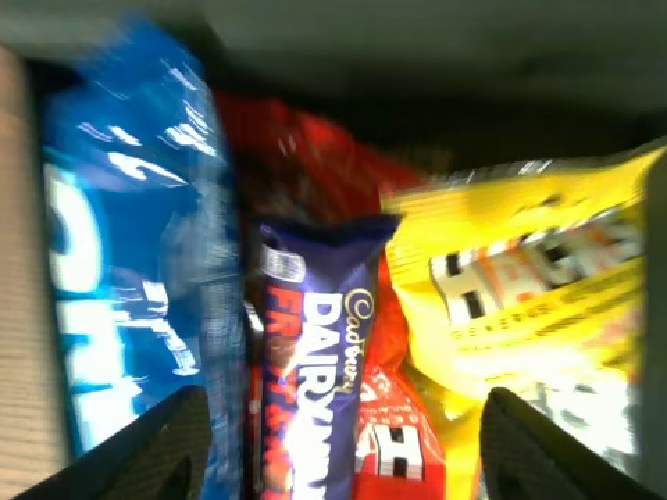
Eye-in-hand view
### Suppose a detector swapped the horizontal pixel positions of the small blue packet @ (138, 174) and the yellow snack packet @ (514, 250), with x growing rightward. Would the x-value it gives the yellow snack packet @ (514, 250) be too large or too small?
Too small

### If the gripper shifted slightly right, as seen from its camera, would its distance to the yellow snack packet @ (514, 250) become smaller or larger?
Smaller

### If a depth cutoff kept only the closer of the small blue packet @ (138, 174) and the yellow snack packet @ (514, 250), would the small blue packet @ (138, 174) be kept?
Yes

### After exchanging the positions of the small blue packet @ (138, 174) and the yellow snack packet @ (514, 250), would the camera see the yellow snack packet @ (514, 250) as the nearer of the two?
Yes

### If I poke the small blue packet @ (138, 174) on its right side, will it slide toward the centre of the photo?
No

